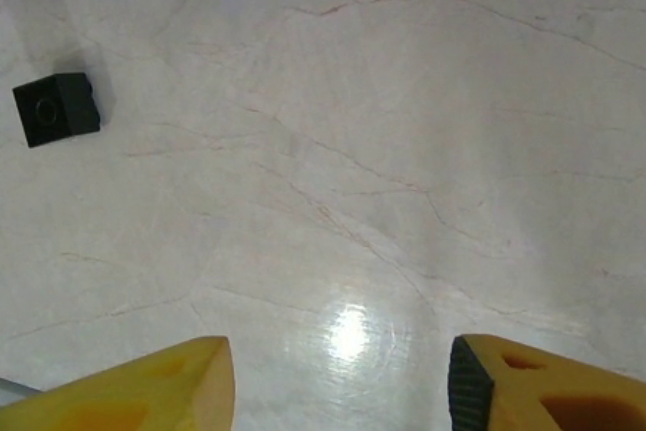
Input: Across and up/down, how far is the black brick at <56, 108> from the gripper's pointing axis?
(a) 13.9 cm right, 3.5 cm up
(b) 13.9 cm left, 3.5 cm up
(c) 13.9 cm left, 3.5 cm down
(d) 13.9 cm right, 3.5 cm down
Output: c
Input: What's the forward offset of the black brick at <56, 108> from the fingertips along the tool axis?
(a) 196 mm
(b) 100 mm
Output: a
